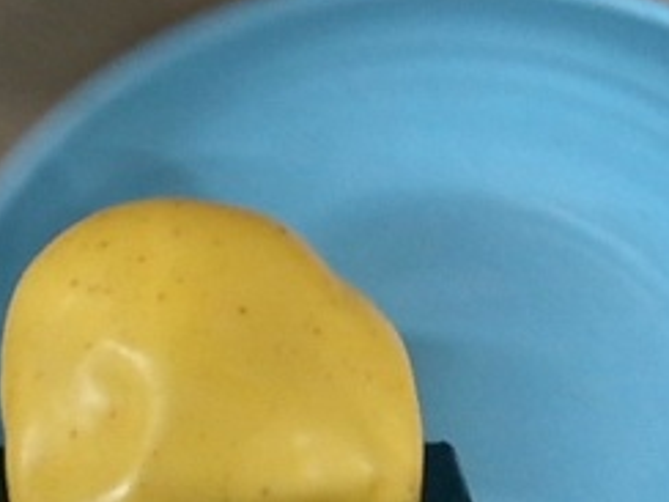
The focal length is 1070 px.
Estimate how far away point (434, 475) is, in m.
0.15
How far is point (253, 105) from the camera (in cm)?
18.6
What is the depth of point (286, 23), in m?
0.18
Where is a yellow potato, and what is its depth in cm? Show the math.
Position in the image: (215, 443)
Opposite edges: (9, 485), (418, 485)
Span in the image = 418 − 9 = 409 px
Real span ≈ 5.1 cm
Depth = focal length × real span / span in the image = 1070 × 5.1 / 409 = 13.3 cm
